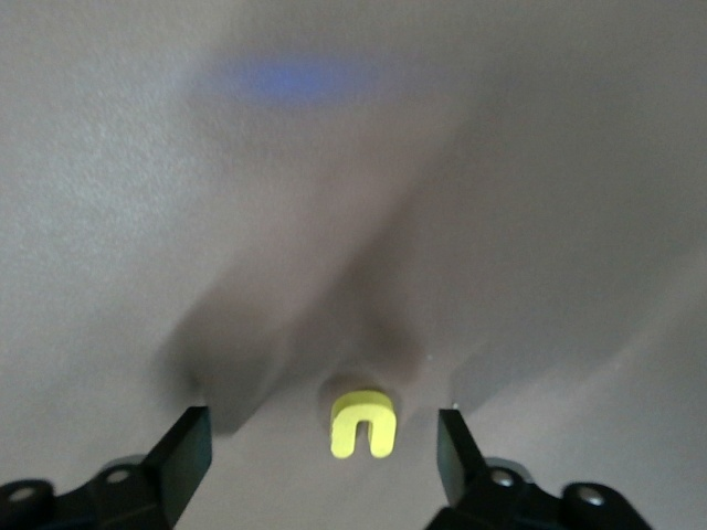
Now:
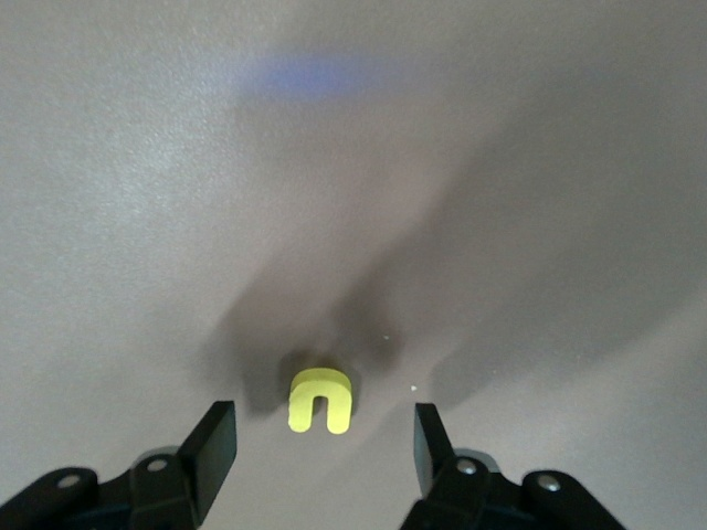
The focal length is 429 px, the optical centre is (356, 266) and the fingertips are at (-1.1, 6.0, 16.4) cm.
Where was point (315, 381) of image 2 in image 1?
[358, 405]
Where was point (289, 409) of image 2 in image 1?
[332, 435]
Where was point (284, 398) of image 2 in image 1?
[324, 423]
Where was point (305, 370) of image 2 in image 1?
[345, 394]
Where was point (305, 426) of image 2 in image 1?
[348, 452]
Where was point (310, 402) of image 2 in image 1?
[354, 427]
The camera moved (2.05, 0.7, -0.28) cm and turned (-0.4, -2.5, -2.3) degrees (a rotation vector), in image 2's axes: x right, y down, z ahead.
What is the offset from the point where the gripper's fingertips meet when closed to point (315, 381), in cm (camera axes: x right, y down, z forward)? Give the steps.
Same point in image 1: (358, 405)
Lens distortion: small
With the camera's turn undone = (358, 405) rotated by (0.4, 2.5, 2.3) degrees = (371, 402)
Parallax in x = 371 - 315 = 56 px
Pixels from centre = 371 - 356 = 15 px
Depth = (focal length × move right - pixels from centre × move ahead) / parallax = (429 × 2.05 - 15 × (-0.28)) / 56 = (879.45 - (-4.2)) / 56 = 883.65 / 56 = 15.8 cm
Right of the camera = (x - centre x) × depth / focal length = (315 - 356) × 15.8 / 429 = -1.5 cm
Down from the camera = (y - centre y) × depth / focal length = (381 - 266) × 15.8 / 429 = 4.2 cm
Offset = (right, down, depth) - fingertips = (-1.5, 4.2, 15.8) - (-1.1, 6.0, 16.4) = (-0.4, -1.8, -0.6) cm
Between the fingers? maybe
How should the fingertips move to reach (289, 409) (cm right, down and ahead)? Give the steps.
Same point in image 1: (332, 435)
Lens distortion: small
With the camera's turn undone = (332, 435) rotated by (0.4, 2.5, 2.3) degrees = (344, 431)
Parallax in x = 344 - 289 = 55 px
Pixels from centre = 344 - 356 = -12 px
Depth = (focal length × move right - pixels from centre × move ahead) / parallax = (429 × 2.05 - (-12) × (-0.28)) / 55 = (879.45 - 3.36) / 55 = 876.09 / 55 = 15.9 cm
Right of the camera = (x - centre x) × depth / focal length = (289 - 356) × 15.9 / 429 = -2.5 cm
Down from the camera = (y - centre y) × depth / focal length = (409 - 266) × 15.9 / 429 = 5.3 cm
Offset = (right, down, depth) - fingertips = (-2.5, 5.3, 15.9) - (-1.1, 6.0, 16.4) = (-1.4, -0.7, -0.5) cm
Between the fingers? yes
